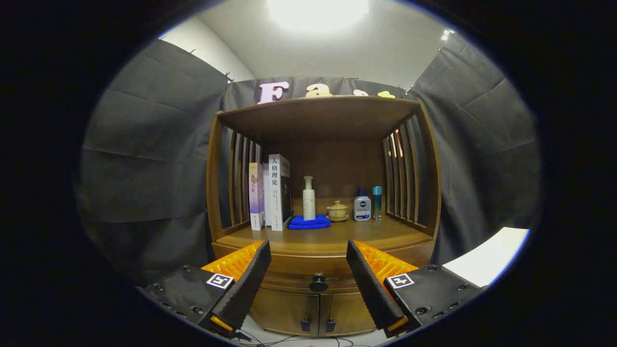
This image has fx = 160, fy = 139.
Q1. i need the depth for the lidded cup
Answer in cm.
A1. About 53.3 centimeters.

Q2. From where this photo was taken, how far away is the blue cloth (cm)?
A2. About 48.0 centimeters.

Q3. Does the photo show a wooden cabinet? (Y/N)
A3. Y.

